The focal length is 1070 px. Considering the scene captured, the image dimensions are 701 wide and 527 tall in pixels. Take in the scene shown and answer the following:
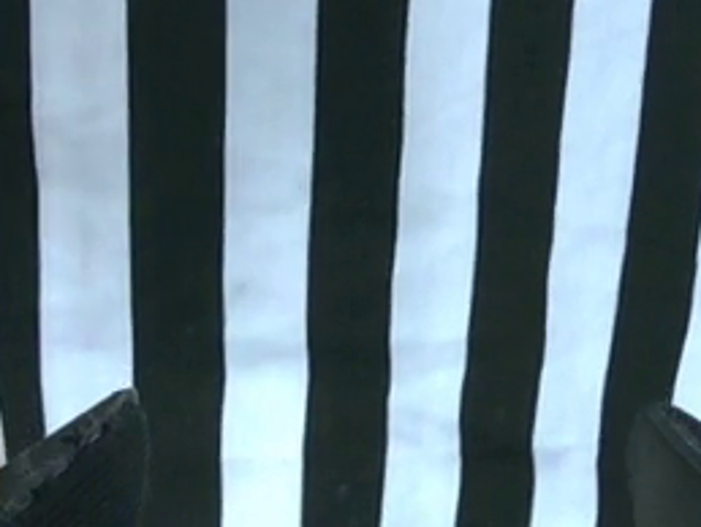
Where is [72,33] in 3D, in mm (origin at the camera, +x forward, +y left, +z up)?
(215, 55, 45)

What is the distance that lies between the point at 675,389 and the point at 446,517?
0.217ft

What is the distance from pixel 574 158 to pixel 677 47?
3.5 centimetres

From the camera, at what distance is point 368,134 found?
9.15 inches

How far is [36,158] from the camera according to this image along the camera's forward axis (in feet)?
0.722

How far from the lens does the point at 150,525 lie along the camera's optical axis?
0.807ft

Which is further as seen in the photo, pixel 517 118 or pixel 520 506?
pixel 520 506

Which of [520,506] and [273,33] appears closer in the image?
[273,33]

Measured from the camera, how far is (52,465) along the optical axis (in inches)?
4.53

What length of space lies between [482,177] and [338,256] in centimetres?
3.7

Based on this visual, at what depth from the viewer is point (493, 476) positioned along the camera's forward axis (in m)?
0.260

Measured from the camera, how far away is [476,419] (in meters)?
0.256

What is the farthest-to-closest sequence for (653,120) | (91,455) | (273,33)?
1. (653,120)
2. (273,33)
3. (91,455)

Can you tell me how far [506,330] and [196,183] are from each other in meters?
0.080

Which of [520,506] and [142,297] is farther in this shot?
[520,506]

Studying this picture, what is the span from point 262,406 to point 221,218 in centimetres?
4.4

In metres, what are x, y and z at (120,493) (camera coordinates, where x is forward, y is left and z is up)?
(0.137, 0.029, -0.029)

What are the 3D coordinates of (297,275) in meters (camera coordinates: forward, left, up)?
(0.237, 0.011, -0.003)

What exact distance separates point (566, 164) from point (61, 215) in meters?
0.112

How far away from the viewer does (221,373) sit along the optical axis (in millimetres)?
239

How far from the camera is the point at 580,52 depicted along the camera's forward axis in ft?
0.779

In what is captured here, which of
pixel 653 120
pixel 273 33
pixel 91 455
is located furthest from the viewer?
pixel 653 120

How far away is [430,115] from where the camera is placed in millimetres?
234
